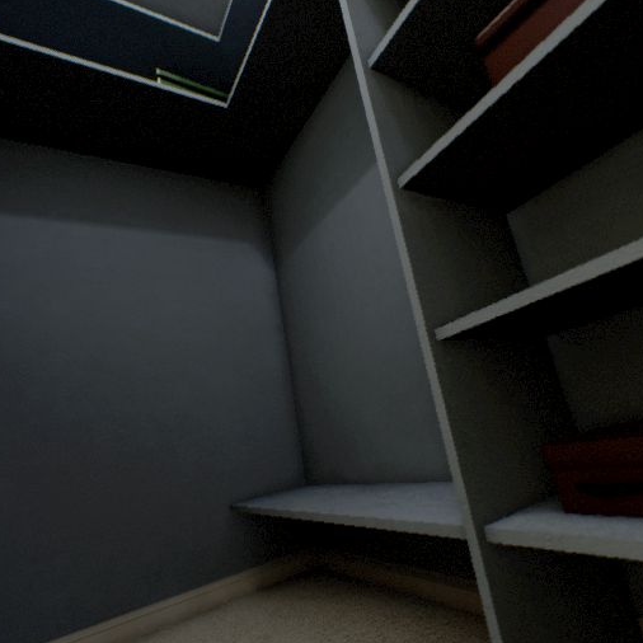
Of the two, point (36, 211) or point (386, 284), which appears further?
point (36, 211)

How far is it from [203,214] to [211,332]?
1.92 feet

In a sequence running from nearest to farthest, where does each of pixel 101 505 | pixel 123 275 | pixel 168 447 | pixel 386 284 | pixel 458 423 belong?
1. pixel 458 423
2. pixel 386 284
3. pixel 101 505
4. pixel 168 447
5. pixel 123 275

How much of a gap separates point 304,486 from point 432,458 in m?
0.80

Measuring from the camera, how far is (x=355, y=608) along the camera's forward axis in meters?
1.19

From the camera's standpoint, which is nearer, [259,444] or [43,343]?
[43,343]

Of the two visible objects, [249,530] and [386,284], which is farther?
[249,530]

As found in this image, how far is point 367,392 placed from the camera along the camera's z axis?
1.39m

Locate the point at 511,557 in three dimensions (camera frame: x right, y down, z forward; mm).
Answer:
(292, 360, 600)

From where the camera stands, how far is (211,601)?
1481 millimetres

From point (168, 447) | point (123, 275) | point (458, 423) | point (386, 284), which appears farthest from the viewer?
point (123, 275)

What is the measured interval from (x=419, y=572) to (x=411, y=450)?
35 cm

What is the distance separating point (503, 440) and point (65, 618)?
142 centimetres

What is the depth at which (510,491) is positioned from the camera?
0.64m

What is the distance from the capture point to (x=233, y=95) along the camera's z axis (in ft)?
5.24

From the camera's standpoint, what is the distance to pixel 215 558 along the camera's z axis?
1.53m

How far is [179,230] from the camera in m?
1.89

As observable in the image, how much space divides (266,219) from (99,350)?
100cm

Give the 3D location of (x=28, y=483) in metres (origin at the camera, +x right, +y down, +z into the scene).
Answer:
(-0.91, 0.51, 1.36)

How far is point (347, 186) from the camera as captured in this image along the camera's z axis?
1499 millimetres

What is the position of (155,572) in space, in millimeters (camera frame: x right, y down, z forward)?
(-555, 851, 1435)

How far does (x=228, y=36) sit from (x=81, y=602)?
212 centimetres

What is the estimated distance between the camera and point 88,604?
1.33 m
